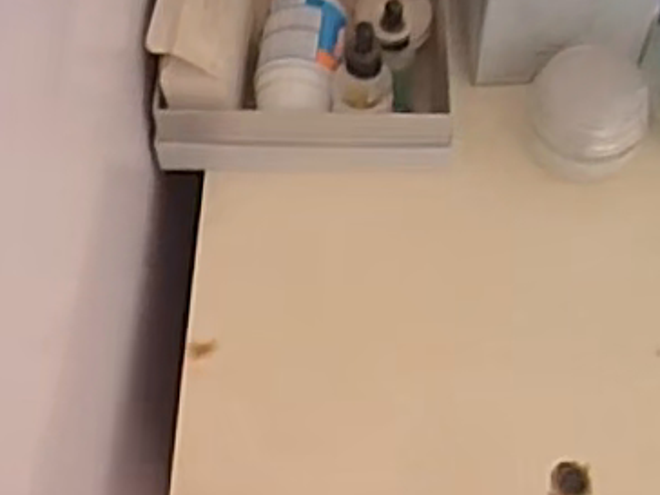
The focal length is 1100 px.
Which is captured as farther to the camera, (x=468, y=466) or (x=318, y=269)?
(x=318, y=269)

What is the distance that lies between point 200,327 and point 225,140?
4.26 inches

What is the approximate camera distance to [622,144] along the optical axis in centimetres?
61.8

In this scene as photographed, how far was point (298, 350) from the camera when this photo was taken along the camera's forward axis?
595 millimetres

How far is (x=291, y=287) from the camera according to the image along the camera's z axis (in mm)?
617

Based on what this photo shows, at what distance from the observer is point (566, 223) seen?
0.62 m

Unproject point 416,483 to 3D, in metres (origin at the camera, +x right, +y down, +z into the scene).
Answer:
(0.044, 0.117, 0.560)

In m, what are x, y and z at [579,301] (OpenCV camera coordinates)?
(0.137, 0.029, 0.598)

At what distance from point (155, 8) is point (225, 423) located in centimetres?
22.1

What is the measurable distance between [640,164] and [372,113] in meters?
0.17

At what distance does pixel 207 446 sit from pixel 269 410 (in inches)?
1.41

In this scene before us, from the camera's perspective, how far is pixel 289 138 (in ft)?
2.04

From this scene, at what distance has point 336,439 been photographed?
1.870 ft

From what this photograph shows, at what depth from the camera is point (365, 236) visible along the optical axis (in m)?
0.64

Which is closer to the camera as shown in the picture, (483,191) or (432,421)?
(432,421)

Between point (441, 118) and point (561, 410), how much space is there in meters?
0.17

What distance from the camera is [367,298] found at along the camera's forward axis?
615 millimetres

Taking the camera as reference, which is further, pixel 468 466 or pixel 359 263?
pixel 359 263

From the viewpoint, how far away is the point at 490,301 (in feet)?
1.98

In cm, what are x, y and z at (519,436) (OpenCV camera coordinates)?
(9.6, 9.4, 55.9)

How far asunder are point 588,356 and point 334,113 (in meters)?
0.19
